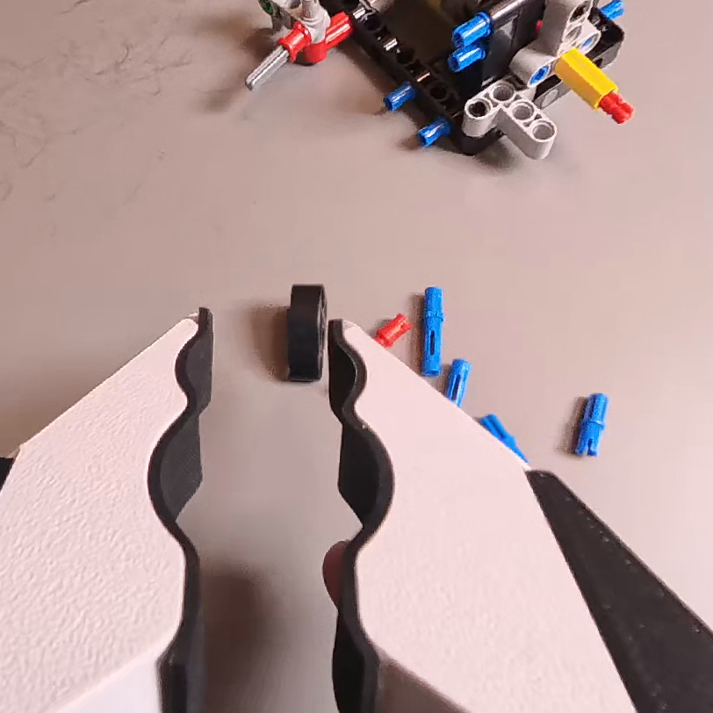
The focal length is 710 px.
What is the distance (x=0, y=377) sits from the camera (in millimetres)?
195

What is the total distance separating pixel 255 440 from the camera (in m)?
0.185

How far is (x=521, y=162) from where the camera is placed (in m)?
0.212

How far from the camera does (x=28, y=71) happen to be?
0.236 meters

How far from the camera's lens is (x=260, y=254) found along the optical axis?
8.10 inches

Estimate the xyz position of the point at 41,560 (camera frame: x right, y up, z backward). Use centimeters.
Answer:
(-3.6, -2.3, -7.5)

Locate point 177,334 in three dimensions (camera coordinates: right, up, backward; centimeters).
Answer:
(-3.2, 0.4, -12.2)

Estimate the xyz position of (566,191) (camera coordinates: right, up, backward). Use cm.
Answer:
(5.6, 4.5, -20.8)

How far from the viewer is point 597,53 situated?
214 millimetres

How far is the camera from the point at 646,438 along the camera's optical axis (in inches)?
7.15

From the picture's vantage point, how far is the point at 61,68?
235 millimetres

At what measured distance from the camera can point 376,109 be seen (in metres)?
0.222
